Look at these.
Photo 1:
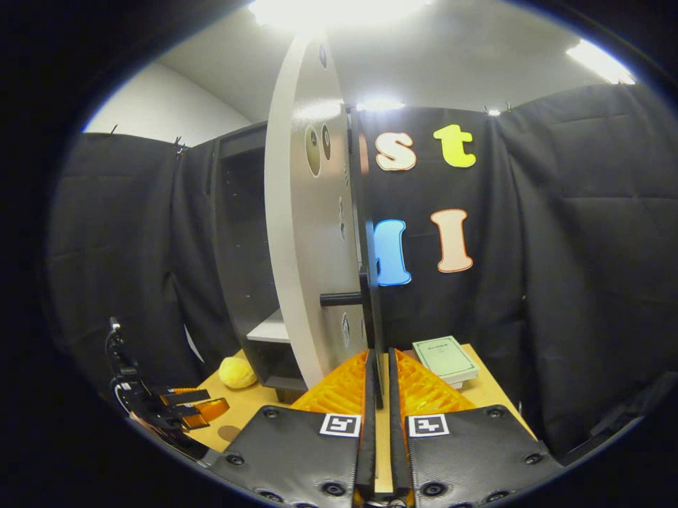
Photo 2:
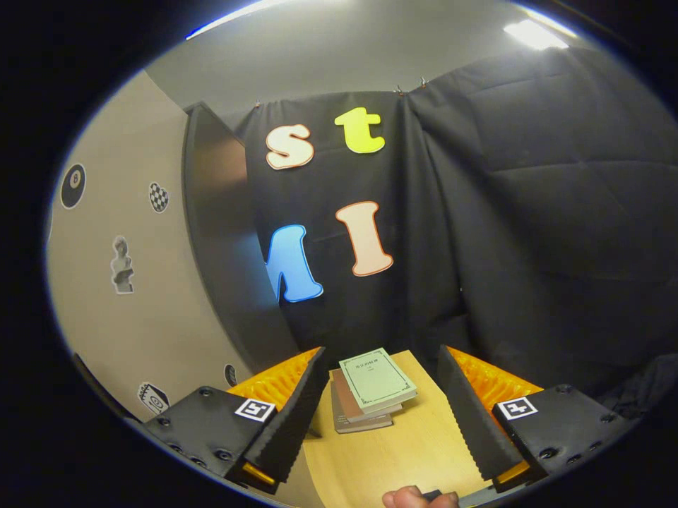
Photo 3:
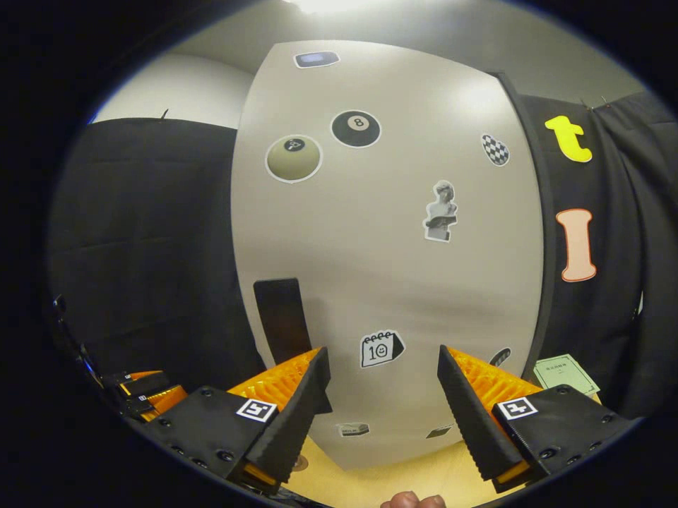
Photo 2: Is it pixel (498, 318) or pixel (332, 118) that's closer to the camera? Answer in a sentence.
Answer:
In the depth comparison of pixel (498, 318) and pixel (332, 118), the closer one is pixel (498, 318).
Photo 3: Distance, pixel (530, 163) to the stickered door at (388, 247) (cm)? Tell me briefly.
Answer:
Straight-line distance, pixel (530, 163) to the stickered door at (388, 247): 28cm.
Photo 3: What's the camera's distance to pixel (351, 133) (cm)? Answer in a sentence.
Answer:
Pixel (351, 133) lies at roughly 18cm from the camera.
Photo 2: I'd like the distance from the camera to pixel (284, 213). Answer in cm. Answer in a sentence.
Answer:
From the lens, pixel (284, 213) is about 82cm away.
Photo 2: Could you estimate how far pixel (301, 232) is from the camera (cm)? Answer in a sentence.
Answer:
The camera's distance to pixel (301, 232) comes out to 83cm.
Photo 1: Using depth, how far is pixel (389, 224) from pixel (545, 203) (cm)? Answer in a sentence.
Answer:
Pixel (545, 203) lies at a distance from pixel (389, 224) of about 70cm.
